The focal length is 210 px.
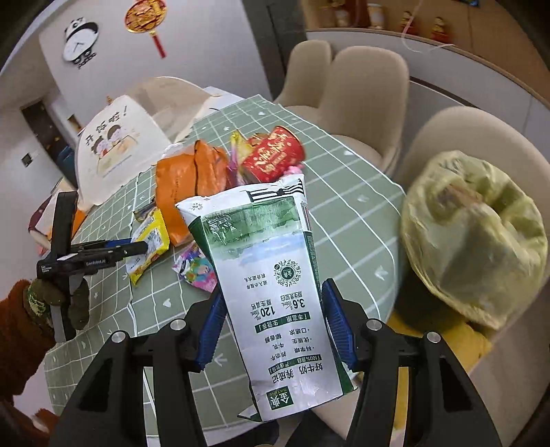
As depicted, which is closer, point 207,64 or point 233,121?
point 233,121

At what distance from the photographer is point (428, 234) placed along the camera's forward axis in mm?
181

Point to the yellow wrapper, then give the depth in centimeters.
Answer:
(150, 241), 27.1 centimeters

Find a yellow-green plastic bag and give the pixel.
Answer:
[471, 234]

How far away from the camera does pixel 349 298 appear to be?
20.5 cm

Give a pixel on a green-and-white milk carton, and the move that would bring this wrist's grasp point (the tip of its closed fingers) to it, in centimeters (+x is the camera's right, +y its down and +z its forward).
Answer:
(272, 275), offset (-0.3, -1.4, -2.5)

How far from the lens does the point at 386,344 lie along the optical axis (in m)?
0.062

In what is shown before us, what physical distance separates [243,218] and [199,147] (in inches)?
9.87

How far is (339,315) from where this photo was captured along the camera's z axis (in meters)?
0.085

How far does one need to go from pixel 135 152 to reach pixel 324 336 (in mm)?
641

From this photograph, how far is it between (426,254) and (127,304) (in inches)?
16.32

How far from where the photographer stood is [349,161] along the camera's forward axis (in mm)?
322

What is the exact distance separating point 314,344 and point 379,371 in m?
0.050

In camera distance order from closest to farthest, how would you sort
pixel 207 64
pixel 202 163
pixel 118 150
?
1. pixel 202 163
2. pixel 118 150
3. pixel 207 64

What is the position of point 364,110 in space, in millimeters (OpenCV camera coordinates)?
(374, -506, 735)

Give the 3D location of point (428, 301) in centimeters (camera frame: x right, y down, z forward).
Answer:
(25.1, 11.6, 27.0)

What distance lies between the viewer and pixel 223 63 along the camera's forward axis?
1.477 meters

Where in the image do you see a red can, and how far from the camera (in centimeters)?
[275, 155], 28.8 centimeters

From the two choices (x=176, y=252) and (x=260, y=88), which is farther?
(x=260, y=88)

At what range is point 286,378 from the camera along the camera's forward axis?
0.288 ft

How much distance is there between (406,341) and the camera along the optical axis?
6.6 centimetres
